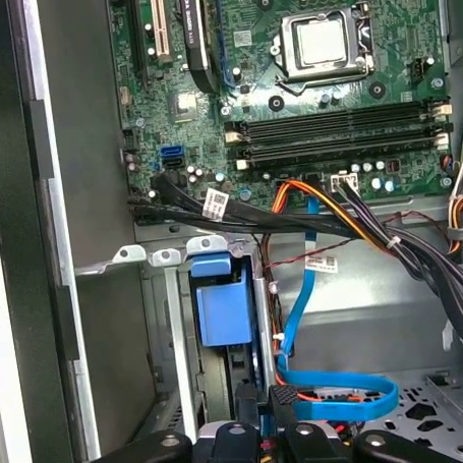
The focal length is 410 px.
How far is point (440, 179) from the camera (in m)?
0.30
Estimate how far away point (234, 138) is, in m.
0.29
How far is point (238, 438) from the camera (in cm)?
10.7
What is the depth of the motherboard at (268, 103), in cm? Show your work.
True size ~ 24.2 cm
Edges: (119, 103), (449, 103)
Size in pixels = 449 - 119 = 330 px
Depth = focal length * true size / size in pixels = 410 * 24.2 / 330 = 30.1 cm
